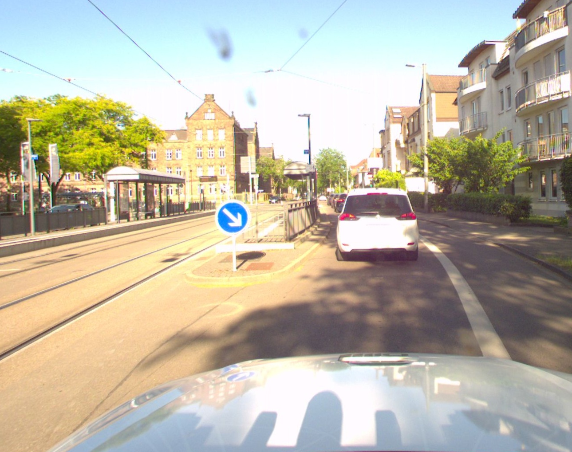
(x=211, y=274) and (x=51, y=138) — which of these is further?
(x=51, y=138)

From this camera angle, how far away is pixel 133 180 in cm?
2682

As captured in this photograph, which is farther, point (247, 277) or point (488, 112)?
point (488, 112)

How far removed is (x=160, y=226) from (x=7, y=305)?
19520mm

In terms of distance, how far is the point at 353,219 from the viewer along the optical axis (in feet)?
28.9

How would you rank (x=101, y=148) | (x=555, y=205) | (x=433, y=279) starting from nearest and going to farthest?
(x=433, y=279), (x=555, y=205), (x=101, y=148)

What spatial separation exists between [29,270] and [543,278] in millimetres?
11227

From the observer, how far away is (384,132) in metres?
63.4

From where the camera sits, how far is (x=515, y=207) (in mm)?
15507

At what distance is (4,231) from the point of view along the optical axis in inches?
710

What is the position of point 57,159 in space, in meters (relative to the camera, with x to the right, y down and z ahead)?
(-18.40, -5.63, 39.77)

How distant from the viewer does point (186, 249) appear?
13916 mm

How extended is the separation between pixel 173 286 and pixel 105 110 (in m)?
48.0

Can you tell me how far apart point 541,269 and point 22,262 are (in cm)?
1287

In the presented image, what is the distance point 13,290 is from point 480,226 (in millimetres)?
14859

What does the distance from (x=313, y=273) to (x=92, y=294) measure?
12.1 feet

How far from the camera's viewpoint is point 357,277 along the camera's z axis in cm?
778

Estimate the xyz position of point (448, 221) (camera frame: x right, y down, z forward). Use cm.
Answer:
(773, -17, 1929)

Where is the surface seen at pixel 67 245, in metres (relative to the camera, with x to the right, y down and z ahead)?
(-7.56, 0.59, 17.37)

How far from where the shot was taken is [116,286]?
28.2 ft

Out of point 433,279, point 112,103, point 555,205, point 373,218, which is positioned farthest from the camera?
point 112,103

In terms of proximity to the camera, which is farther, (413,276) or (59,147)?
(59,147)

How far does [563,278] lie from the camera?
6.76 m
